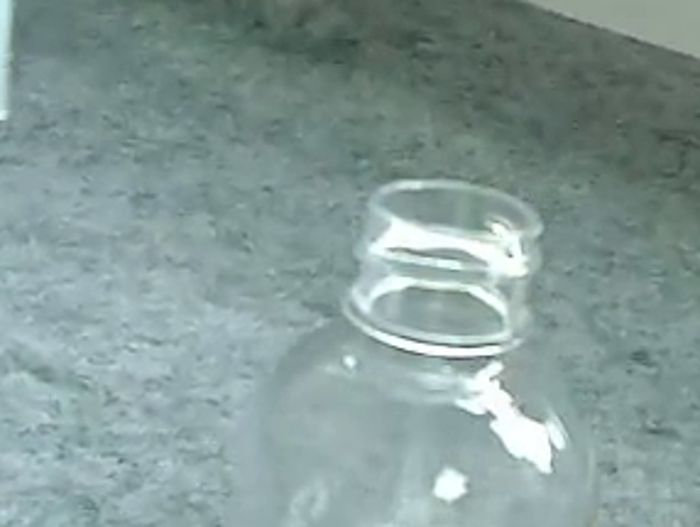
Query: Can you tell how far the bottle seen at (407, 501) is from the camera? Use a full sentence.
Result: The camera's distance to the bottle seen at (407, 501) comes out to 11.9 centimeters.
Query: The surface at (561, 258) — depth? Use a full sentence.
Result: The distance from the camera to the surface at (561, 258) is 34.0 centimeters.
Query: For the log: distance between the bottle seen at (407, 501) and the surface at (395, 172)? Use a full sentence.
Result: The straight-line distance between the bottle seen at (407, 501) and the surface at (395, 172) is 25.6 centimeters.
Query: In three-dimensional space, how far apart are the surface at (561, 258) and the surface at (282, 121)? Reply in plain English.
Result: Straight-line distance, the surface at (561, 258) to the surface at (282, 121): 11.1 centimeters.
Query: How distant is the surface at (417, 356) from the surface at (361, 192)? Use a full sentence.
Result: Measured point to point, the surface at (361, 192) and the surface at (417, 356) are 24.2 centimeters apart.
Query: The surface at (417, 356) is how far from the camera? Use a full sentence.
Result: The camera's distance to the surface at (417, 356) comes out to 11.9 centimeters.
